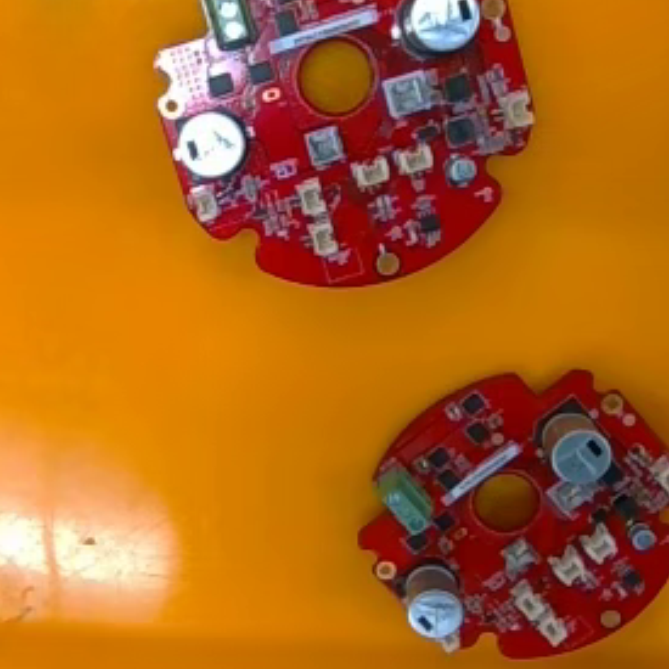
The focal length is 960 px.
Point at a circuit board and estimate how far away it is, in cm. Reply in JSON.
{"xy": [448, 76], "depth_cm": 23.9}
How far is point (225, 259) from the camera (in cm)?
26.7
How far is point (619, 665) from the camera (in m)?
0.31
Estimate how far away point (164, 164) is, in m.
0.26
